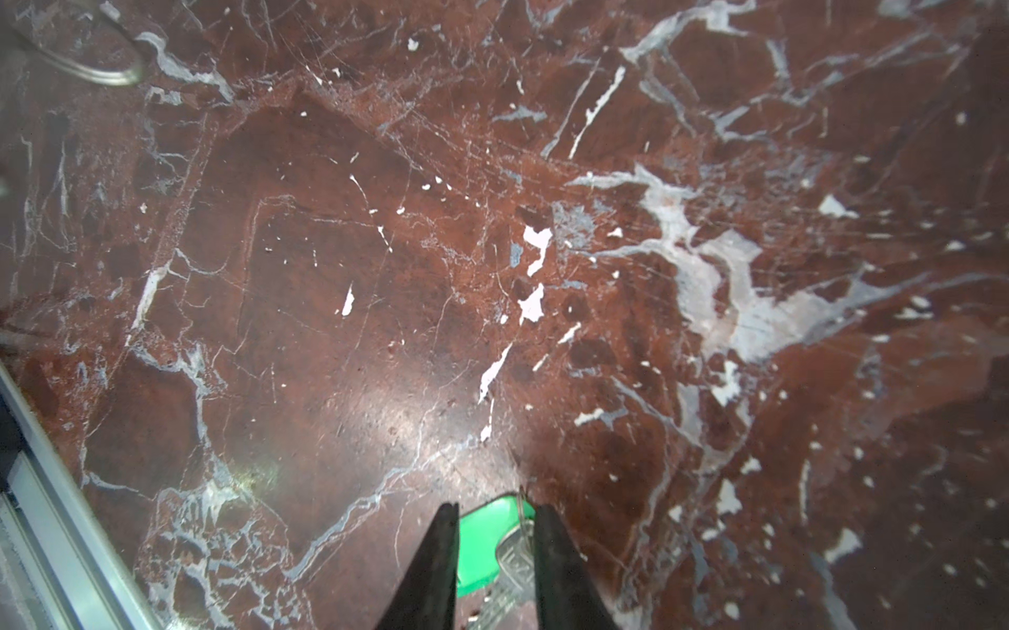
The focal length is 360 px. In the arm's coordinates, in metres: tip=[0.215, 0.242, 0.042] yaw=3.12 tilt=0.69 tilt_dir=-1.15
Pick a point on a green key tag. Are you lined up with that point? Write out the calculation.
Green key tag: at (485, 526)
Going straight down, the gripper lands at: (520, 482)
Gap right in the picture: about -0.013 m
Gap up in the picture: about -0.014 m
Picture right, in the arm's axes = (cos(yaw), sin(yaw)) = (cos(3.12), sin(3.12)) = (-1.000, 0.022)
Picture up, in the arm's axes = (-sin(yaw), cos(yaw)) = (-0.022, -1.000)
Move = gap right * picture right + gap up * picture up = -0.013 * (-1.000, 0.022) + (-0.014) * (-0.022, -1.000) = (0.013, 0.014) m
Target = tip + move = (0.215, 0.242) + (0.013, 0.014) = (0.228, 0.256) m
Distance to move = sqrt(0.013^2 + 0.014^2) = 0.019 m
Lined up (within 0.02 m)? 0.019 < 0.02, so yes
